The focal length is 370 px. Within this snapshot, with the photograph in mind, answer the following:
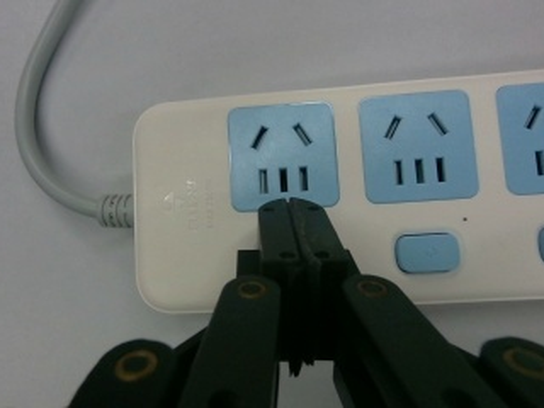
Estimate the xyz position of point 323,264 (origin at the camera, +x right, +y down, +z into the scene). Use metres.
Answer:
(0.010, 0.012, 0.075)

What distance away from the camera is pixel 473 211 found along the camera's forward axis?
0.113 meters

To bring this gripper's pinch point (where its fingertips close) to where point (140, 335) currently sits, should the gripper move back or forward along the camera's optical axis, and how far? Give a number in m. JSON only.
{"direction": "forward", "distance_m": 0.031}

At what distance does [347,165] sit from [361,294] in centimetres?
5.6

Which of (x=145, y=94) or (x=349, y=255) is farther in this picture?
(x=145, y=94)

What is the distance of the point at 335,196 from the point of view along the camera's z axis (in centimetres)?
11.6

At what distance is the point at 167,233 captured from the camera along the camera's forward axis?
0.119m

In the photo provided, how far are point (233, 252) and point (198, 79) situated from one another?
0.264 feet

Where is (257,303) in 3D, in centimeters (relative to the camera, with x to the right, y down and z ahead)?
(-0.3, 1.8, 6.7)

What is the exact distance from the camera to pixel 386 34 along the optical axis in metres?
0.153

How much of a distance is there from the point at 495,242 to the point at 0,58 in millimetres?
209

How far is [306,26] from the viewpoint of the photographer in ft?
0.508

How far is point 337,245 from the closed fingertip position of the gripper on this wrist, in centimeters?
3.5

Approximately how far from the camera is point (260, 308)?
65mm

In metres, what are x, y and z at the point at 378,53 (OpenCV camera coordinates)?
(0.043, -0.062, 0.152)

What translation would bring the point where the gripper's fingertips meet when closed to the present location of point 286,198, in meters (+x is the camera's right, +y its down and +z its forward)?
(-0.001, -0.009, 0.004)

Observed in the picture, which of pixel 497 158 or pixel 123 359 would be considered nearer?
pixel 123 359

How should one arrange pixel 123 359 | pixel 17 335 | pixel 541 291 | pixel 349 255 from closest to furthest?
pixel 123 359 < pixel 349 255 < pixel 541 291 < pixel 17 335

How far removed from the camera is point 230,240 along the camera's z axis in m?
0.117

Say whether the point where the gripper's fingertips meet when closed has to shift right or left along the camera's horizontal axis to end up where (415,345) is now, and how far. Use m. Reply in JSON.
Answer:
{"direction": "right", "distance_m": 0.016}

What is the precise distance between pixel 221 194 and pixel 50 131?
9.3cm

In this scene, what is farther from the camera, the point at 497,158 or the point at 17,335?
the point at 17,335

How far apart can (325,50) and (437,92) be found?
0.055 metres

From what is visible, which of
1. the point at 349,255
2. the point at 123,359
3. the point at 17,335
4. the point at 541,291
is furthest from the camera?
the point at 17,335

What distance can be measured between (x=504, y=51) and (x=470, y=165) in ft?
0.225

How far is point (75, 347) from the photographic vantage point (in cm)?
14.6

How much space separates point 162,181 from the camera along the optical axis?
0.121m
